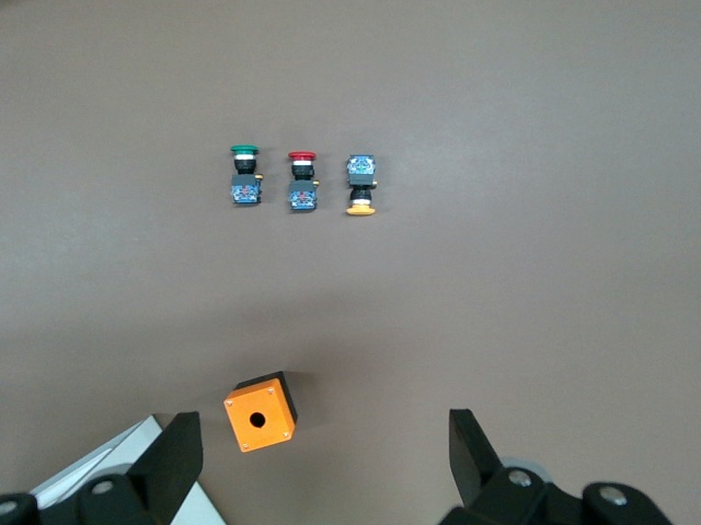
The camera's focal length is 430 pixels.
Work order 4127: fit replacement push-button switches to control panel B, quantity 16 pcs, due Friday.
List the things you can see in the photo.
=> Three small push-button switches with green, red and yellow caps, an orange and black box, part of a white object, and black gripper parts are in view on a grey surface.
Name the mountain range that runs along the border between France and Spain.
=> The Pyrenees run along the border between France and Spain.
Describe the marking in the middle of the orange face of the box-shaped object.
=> There is a round black hole or dot in the middle of the orange face.
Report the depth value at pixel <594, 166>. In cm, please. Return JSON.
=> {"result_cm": 58.1}
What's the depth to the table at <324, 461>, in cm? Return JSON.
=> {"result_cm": 64.4}
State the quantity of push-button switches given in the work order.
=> 16 pcs
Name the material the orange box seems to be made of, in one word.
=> Plastic
